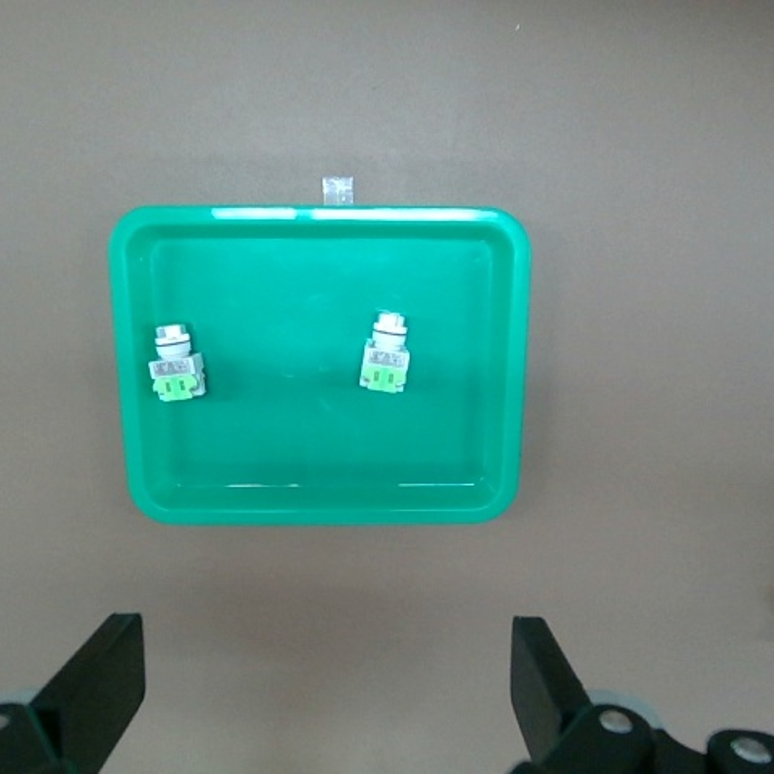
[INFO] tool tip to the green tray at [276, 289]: 395 mm
